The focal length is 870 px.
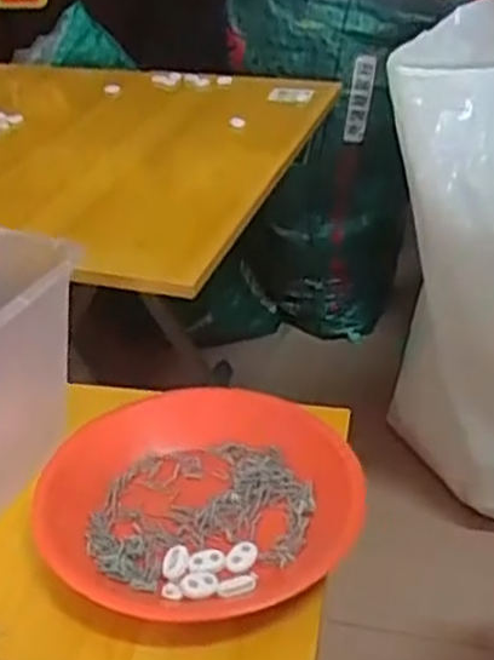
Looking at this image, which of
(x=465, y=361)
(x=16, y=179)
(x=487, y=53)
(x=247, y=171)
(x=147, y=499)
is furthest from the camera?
(x=16, y=179)

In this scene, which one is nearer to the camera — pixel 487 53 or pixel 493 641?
pixel 487 53

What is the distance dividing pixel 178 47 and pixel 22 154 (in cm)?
33.6

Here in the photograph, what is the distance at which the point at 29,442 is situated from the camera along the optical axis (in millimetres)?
588

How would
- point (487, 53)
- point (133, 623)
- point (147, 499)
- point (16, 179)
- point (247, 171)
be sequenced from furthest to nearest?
point (16, 179)
point (247, 171)
point (487, 53)
point (147, 499)
point (133, 623)

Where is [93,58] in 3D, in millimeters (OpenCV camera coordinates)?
(-241, -425, 1364)

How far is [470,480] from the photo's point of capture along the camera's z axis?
1203 millimetres

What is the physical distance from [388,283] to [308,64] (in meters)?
0.39

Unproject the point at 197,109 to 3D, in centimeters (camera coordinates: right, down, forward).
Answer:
(-7.1, -31.7, 125.6)

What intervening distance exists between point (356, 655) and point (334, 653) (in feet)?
0.08

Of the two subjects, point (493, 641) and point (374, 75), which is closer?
point (493, 641)

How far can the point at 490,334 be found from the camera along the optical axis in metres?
0.99

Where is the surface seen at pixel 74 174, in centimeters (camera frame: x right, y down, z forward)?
(-30.2, -27.1, 151.6)

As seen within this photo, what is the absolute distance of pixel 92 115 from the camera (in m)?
1.38

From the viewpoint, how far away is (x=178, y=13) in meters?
1.33

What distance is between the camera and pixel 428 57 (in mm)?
864

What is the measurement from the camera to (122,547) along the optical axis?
1.686 feet

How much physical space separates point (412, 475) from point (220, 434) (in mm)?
705

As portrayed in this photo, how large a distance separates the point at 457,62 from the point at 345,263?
605mm

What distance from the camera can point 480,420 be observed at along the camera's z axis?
1.04 metres

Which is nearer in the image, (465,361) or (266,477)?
(266,477)

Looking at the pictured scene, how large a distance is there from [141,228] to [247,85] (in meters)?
0.46

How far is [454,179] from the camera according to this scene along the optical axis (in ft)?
2.97
